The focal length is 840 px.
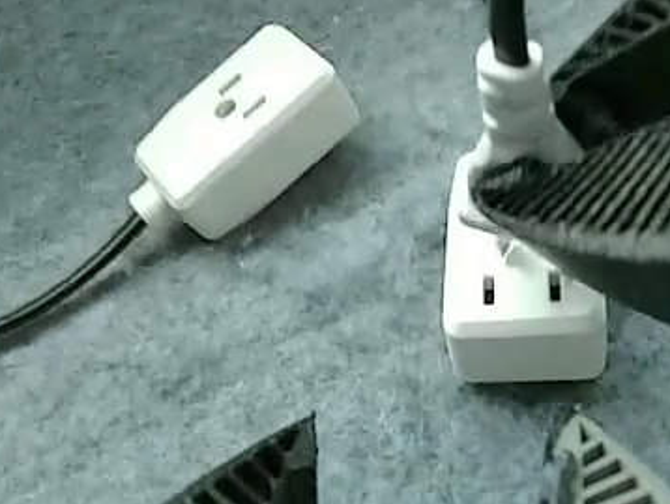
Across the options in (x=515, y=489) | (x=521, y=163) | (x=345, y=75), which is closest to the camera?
(x=521, y=163)

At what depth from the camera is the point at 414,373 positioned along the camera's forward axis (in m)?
0.170

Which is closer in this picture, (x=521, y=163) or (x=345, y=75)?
(x=521, y=163)

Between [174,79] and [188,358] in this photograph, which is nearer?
[188,358]

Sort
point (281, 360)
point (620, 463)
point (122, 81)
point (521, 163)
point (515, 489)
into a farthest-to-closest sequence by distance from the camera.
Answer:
point (122, 81) > point (281, 360) > point (515, 489) > point (521, 163) > point (620, 463)

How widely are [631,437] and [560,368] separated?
1.8 centimetres

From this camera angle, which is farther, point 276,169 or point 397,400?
point 276,169

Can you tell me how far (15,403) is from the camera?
189 mm

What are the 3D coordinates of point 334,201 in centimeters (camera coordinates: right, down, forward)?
(0.0, -1.2, 20.3)

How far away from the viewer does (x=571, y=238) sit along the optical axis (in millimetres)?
109

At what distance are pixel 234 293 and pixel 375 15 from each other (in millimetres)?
95

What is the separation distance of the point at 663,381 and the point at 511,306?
0.111 feet

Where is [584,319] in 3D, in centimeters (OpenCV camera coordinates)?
(4.4, 1.2, 14.6)

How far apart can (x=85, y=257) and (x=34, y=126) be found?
2.27 inches

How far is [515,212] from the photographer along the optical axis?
12.2cm

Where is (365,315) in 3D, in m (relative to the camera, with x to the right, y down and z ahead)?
(0.007, 0.014, 0.181)

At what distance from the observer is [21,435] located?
0.184m

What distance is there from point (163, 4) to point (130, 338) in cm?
12.3

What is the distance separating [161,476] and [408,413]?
0.170ft

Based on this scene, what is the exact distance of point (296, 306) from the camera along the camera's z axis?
7.37 inches

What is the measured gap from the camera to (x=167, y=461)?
0.171 m

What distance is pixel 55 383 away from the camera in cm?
19.0

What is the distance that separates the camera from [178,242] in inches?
8.16
